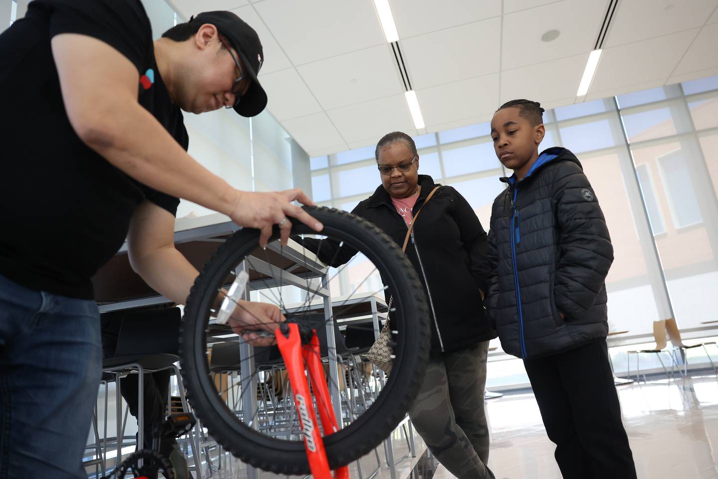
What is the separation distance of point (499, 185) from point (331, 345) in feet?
20.2

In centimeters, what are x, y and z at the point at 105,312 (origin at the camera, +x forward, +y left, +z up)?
(222, 118, -34)

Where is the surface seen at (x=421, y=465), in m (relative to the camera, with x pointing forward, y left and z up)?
(2.66, -0.35, -1.26)

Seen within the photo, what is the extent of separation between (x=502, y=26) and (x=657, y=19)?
5.59ft

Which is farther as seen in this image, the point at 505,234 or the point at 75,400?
the point at 505,234

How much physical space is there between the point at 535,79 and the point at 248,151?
148 inches

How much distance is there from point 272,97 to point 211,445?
152 inches

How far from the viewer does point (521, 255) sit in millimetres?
1499

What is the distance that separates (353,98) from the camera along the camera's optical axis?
19.3 ft

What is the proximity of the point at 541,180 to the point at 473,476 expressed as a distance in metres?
0.97

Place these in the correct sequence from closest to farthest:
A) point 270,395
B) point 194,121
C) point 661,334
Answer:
point 270,395
point 194,121
point 661,334

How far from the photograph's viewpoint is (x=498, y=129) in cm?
167

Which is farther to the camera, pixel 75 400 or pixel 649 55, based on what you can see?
pixel 649 55

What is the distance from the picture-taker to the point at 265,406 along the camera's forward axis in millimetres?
2473

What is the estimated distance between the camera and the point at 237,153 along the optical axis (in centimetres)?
593

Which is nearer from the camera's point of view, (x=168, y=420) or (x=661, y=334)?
(x=168, y=420)

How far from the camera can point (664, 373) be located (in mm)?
6910

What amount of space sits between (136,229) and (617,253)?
7.76m

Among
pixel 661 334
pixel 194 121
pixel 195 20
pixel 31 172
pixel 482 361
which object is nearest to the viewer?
pixel 31 172

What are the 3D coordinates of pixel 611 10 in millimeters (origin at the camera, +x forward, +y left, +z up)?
(4684, -2485, 2254)

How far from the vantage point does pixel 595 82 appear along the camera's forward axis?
6.18m

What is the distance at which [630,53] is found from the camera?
18.4 feet

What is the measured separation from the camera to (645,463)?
229 cm
